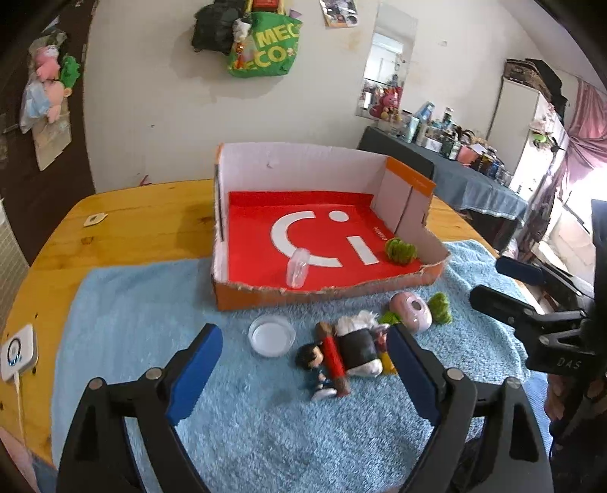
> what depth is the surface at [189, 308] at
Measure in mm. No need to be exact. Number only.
207
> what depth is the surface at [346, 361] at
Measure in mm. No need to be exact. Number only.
183
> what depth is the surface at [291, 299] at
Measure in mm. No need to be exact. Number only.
212
